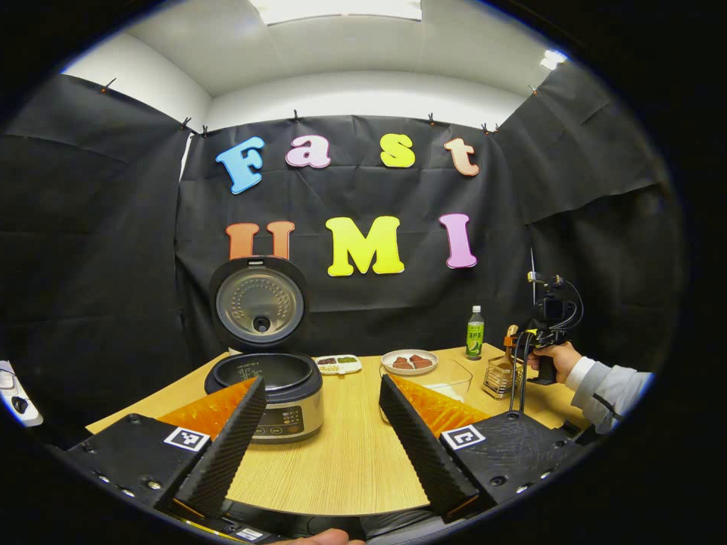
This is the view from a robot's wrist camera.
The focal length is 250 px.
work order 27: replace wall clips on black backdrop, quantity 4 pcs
1. how far away is the spot @ <497, 377> from the spot at pixel <154, 375>
Report lengths in cm. Just the number.
117.2
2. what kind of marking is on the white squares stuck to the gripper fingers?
they have black and white square tag patterns, like fiducial markers.
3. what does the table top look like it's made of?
it looks like light-coloured wood or a wood-look laminate.
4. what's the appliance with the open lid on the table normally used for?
cooking rice
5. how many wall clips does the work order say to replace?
the work order says to replace 4 pcs.
